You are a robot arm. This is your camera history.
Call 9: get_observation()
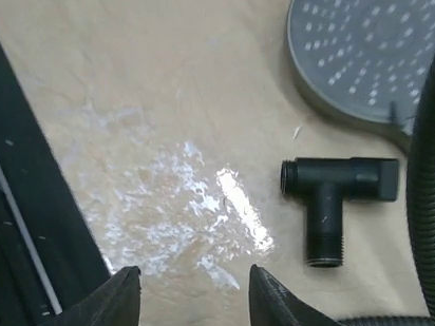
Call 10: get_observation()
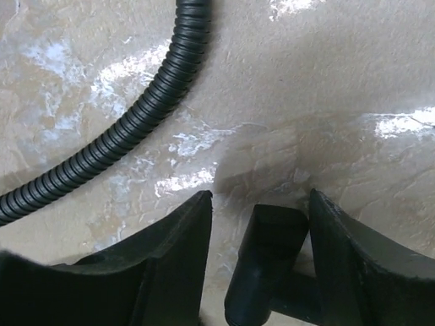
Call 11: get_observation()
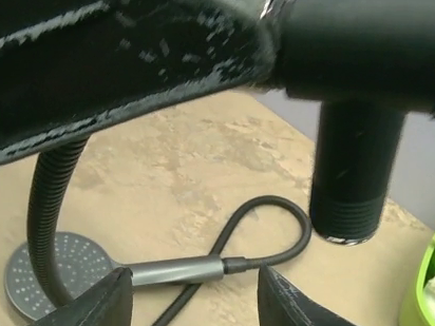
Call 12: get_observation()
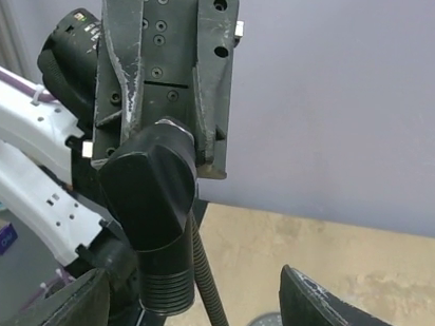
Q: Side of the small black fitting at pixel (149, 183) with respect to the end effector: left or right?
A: Left.
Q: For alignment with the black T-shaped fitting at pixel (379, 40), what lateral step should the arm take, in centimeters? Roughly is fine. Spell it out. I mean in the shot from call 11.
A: Right four centimetres.
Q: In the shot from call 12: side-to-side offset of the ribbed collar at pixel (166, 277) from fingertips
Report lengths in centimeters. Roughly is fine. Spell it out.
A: Left one centimetre.
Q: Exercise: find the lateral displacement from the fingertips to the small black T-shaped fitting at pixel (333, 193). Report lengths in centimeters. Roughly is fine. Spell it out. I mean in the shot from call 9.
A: Right eight centimetres.
